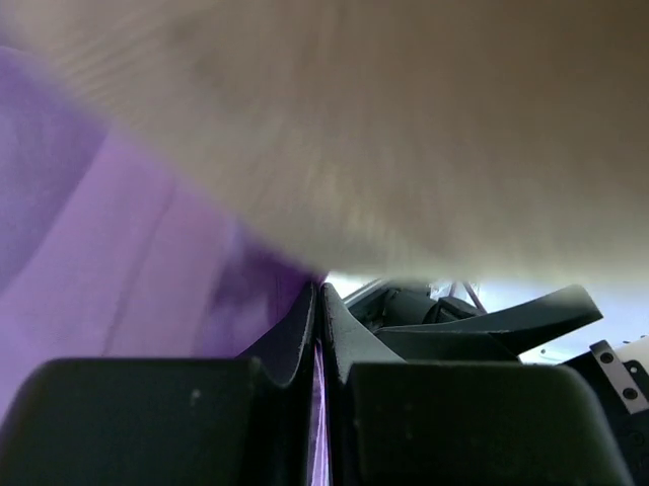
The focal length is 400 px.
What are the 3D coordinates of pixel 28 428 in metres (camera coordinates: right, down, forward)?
(-0.023, 0.014, 0.031)

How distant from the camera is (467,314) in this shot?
1.405 feet

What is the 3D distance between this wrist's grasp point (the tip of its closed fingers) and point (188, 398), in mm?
117

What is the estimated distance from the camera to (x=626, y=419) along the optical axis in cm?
18.4

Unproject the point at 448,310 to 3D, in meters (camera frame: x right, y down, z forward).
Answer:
(0.139, 0.074, 0.449)

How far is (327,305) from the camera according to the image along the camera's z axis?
0.387ft

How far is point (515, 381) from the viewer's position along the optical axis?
0.110ft

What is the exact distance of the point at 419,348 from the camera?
0.710 feet

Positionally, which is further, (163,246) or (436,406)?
(163,246)

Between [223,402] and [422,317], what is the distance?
1.485 feet

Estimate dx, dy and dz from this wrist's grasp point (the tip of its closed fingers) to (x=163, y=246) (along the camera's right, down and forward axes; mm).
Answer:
(-62, -18, 11)

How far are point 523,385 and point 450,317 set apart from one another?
0.43m

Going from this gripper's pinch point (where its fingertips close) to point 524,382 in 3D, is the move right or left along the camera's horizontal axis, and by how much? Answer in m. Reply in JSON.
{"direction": "right", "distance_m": 0.020}

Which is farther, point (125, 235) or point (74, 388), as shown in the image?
point (125, 235)

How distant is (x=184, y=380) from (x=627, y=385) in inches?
9.09

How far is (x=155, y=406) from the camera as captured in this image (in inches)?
1.26

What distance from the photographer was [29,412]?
1.25 inches

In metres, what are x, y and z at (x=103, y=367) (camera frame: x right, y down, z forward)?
(-0.019, 0.011, 0.035)

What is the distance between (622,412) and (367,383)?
0.22m

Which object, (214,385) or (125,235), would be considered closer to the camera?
(214,385)

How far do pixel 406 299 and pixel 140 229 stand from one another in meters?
0.38

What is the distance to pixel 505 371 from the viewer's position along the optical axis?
3.4 centimetres

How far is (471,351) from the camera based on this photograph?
216 millimetres
